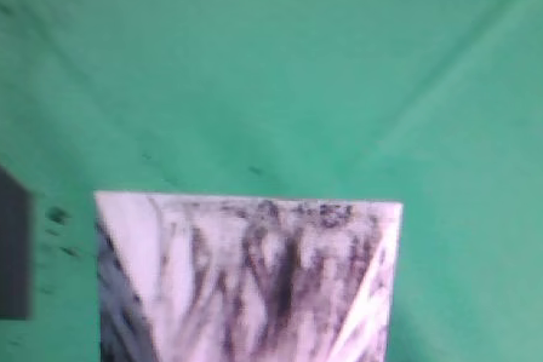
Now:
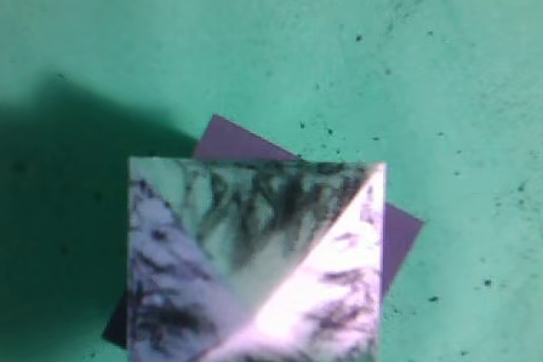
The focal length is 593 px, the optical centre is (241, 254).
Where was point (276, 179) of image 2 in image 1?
moved
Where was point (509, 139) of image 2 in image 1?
[140, 124]
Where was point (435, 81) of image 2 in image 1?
[80, 97]
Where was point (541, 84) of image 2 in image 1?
[152, 85]
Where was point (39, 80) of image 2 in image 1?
out of view
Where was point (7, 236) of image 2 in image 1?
out of view
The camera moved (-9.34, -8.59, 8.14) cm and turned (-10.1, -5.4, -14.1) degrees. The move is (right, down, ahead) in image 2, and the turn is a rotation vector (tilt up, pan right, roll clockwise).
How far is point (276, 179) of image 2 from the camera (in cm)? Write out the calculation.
Match in image 1: it moved, so can't triangulate
Depth: about 11.8 cm
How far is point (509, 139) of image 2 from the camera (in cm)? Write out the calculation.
Match in image 1: (140, 124)
Lens distortion: small
With the camera's turn undone = (140, 124) rotated by (10.1, 5.4, 14.1) degrees = (242, -4)
Parallax in x = 242 - 509 = -267 px
Pixels from centre = 242 - 241 = 1 px
Depth = (focal length * move right - pixels from centre * move ahead) / parallax = (593 * (-9.34) - 1 * 8.14) / (-267) = (-5538.62 - 8.14) / (-267) = -5546.76 / (-267) = 20.8 cm
